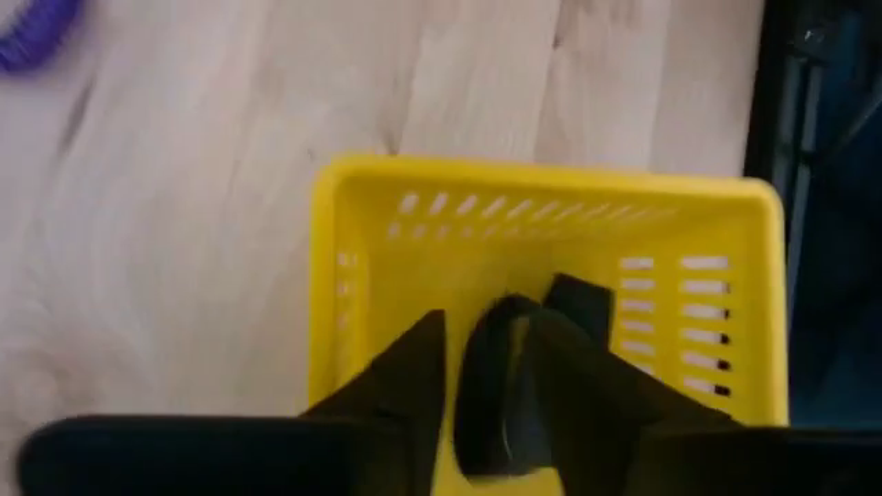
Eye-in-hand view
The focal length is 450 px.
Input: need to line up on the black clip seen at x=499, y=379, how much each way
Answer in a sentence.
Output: The alignment correction needed for the black clip seen at x=499, y=379 in the end effector's frame is 0.5 cm right and 1.8 cm down.
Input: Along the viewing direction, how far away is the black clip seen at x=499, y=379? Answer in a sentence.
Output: The black clip seen at x=499, y=379 is at a depth of 12.0 cm.
